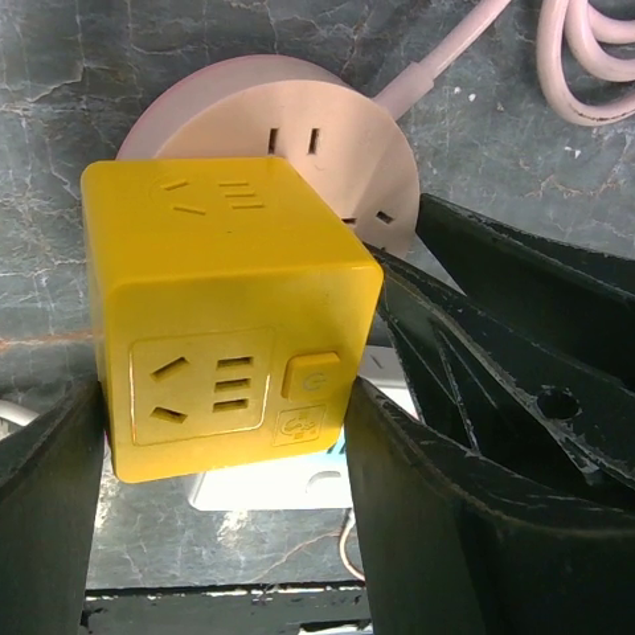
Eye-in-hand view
> Rotate this image 180 degrees: would the yellow cube plug then appear higher than the white power strip?
A: no
B: yes
A
> Starting at the camera, which would the arm touch after the longer straight move, the yellow cube plug or the white power strip?
A: the white power strip
B: the yellow cube plug
A
